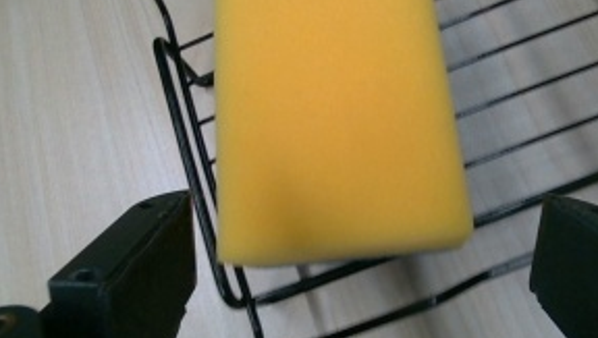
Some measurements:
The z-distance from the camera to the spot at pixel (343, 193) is 0.120 m.
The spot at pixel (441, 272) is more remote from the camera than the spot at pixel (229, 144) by 0.042 m.
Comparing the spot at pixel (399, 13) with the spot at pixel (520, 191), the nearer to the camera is the spot at pixel (399, 13).
